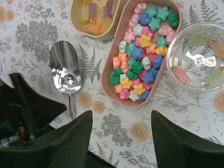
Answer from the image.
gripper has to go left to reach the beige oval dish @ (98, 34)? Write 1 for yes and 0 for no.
1

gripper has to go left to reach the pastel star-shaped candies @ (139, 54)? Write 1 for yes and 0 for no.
0

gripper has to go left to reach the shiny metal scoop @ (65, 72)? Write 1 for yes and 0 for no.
1

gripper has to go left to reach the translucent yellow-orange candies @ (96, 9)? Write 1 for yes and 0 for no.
1

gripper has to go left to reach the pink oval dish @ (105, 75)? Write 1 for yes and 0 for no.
1

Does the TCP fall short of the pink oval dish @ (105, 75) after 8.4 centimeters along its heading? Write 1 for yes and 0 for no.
1

